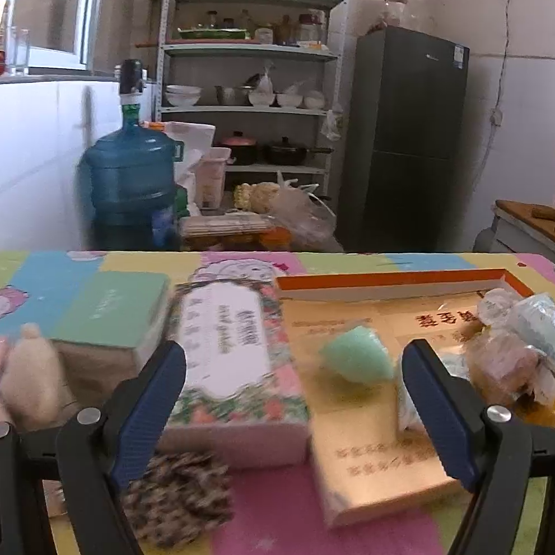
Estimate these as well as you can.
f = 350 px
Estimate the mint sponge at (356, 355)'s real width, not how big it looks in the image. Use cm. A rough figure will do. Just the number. 4
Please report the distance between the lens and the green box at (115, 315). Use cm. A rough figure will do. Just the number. 20
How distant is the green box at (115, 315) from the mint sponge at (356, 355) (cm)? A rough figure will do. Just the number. 17
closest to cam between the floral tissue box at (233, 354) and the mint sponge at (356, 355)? floral tissue box
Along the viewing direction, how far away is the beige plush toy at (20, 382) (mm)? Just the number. 139
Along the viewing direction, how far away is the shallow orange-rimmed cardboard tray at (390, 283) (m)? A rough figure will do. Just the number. 0.35
